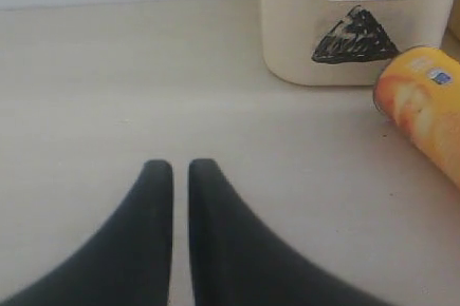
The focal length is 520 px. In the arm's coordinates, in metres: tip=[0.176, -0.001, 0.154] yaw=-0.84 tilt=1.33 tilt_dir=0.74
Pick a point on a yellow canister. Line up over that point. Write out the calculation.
Yellow canister: pixel (459, 133)
Where the gripper would land: below the image
Offset right in the image ≈ 0.171 m
Offset up in the image ≈ 0.177 m
Image right, in the arm's axes = (cos(yaw), sin(yaw)) = (cos(-0.84), sin(-0.84)) = (0.667, -0.745)
Image up, in the arm's axes = (-sin(yaw), cos(yaw)) = (0.745, 0.667)
Move = offset right * image right + offset up * image up = 0.171 * (0.667, -0.745) + 0.177 * (0.745, 0.667) = (0.246, -0.009) m
New position = tip + move = (0.176, -0.001) + (0.246, -0.009) = (0.422, -0.010) m
Distance to move = sqrt(0.246^2 + (-0.009)^2) = 0.246 m
Lined up before moving (within 0.02 m)? 0.246 >= 0.02, so no
